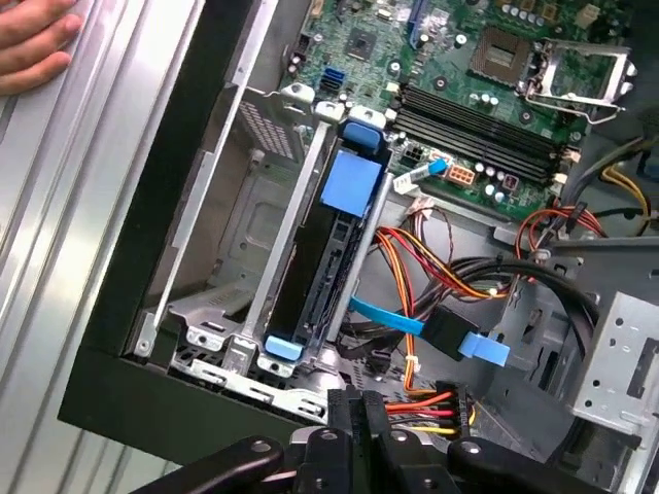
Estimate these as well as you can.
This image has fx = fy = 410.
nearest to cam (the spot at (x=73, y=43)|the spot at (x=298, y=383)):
spot at (x=298, y=383)
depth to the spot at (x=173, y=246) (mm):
180
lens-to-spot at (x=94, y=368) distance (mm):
174
